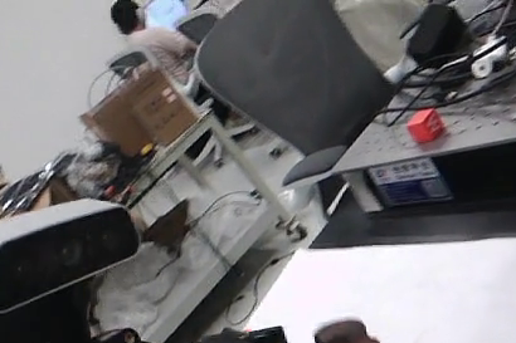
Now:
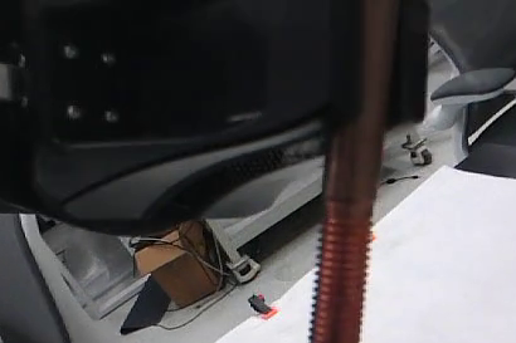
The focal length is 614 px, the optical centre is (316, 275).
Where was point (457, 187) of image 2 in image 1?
[316, 263]
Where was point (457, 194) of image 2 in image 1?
[315, 270]
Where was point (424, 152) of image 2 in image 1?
[299, 227]
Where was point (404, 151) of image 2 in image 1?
[279, 231]
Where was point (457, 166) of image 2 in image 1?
[311, 246]
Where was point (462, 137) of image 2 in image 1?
[321, 210]
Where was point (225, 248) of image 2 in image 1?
out of view
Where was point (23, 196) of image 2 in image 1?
moved
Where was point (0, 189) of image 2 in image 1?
moved
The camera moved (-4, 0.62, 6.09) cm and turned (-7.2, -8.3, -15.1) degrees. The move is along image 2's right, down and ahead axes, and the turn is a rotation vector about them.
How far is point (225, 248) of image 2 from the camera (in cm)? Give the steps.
Match in image 1: out of view, so can't triangulate
Estimated depth ≈ 249.8 cm
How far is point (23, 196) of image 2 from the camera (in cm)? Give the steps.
Match in image 1: it moved, so can't triangulate
Estimated depth ≈ 14.2 cm
